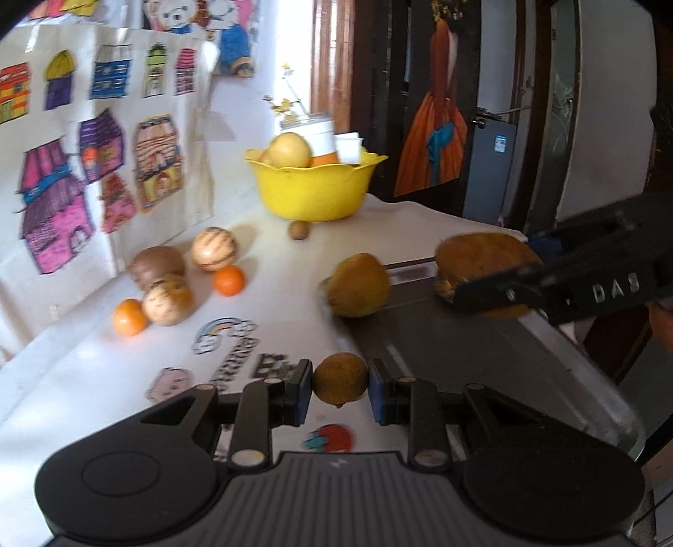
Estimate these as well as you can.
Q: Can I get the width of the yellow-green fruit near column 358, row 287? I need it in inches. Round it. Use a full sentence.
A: The span of the yellow-green fruit near column 358, row 287 from edge to edge is 2 inches.
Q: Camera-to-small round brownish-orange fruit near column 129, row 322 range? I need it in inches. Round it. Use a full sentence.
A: Along the camera's viewing axis, the small round brownish-orange fruit near column 129, row 322 is 9 inches out.
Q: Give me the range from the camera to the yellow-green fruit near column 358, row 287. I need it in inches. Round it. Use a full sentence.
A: The yellow-green fruit near column 358, row 287 is at a depth of 10 inches.
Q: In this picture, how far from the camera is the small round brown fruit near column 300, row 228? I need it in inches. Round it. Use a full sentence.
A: Measured from the camera, the small round brown fruit near column 300, row 228 is 16 inches away.
